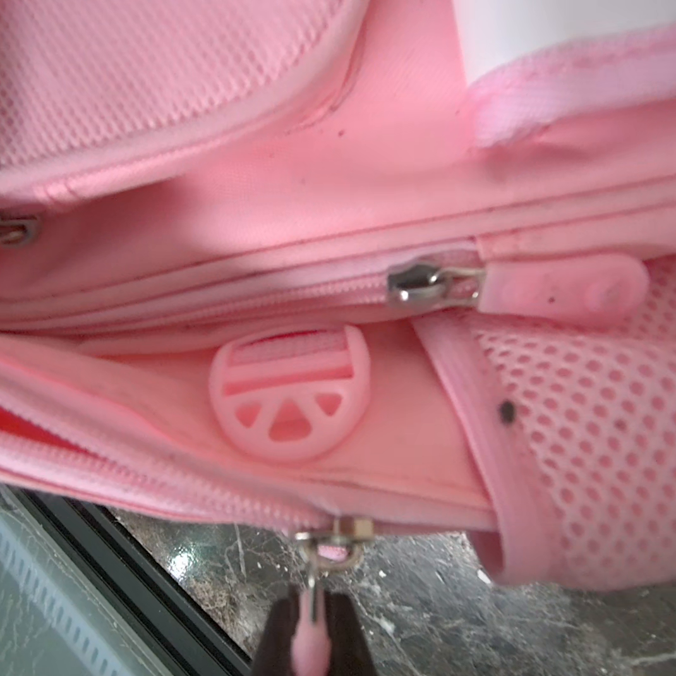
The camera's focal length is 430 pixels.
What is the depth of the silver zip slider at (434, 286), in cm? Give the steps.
Real size ≈ 1.9 cm
Edge pixels: (387, 280), (480, 293)
Size in pixels = √((480 − 387)² + (293 − 280)²) = 94 px
Distance from the camera = focal length × real size ÷ size in pixels = 430 × 1.9 ÷ 94 = 8.7 cm
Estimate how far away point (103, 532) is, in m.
0.319
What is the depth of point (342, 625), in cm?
8.0
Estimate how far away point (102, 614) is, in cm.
32.7
